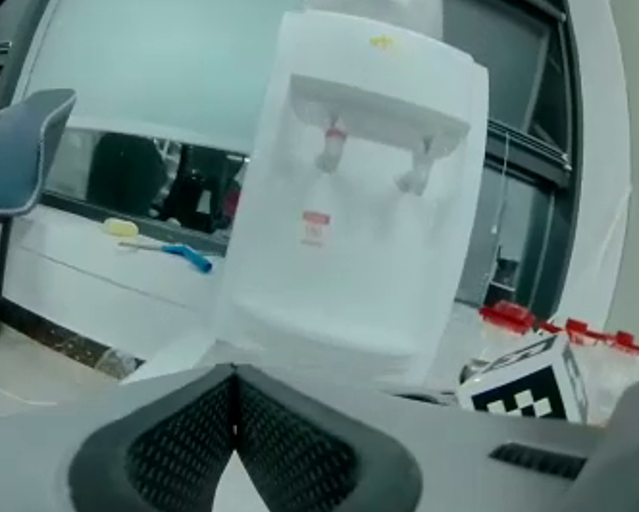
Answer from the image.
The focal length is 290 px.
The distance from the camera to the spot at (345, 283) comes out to 39.8 cm.
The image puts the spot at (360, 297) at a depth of 40.2 cm.
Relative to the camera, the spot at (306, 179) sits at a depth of 37.6 cm.
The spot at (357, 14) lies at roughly 39.4 cm from the camera.
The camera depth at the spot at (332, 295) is 39.7 cm.
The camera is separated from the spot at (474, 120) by 37.0 cm.
